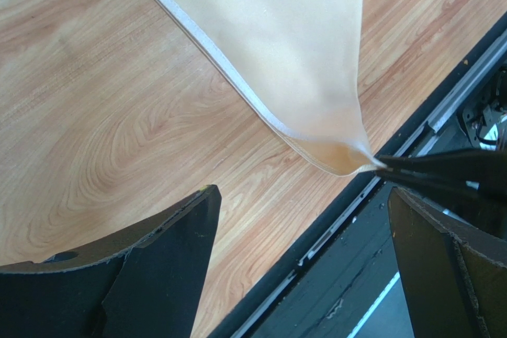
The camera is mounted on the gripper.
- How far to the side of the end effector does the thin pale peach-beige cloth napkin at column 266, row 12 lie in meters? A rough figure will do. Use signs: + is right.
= -0.03
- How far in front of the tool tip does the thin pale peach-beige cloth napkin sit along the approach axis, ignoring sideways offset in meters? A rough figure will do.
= 0.19
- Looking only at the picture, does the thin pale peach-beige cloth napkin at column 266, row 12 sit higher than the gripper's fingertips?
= yes
